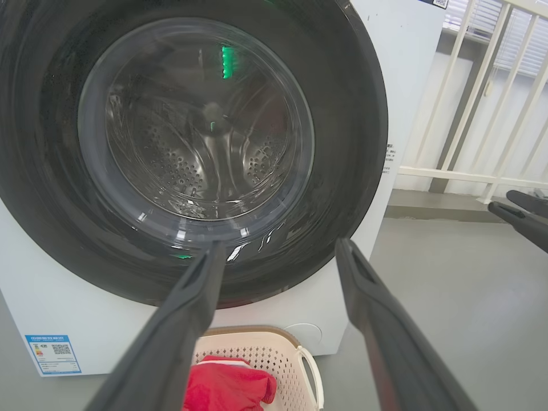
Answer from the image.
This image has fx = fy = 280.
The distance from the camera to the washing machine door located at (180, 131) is 40 centimetres.
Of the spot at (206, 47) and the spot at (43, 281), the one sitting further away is the spot at (43, 281).
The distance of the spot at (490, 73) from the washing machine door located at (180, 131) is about 158 centimetres.
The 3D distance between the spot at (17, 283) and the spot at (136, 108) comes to 31 centimetres.
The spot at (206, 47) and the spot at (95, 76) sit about 13 centimetres from each other.
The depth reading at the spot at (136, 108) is 37 centimetres.
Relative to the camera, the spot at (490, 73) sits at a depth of 127 centimetres.
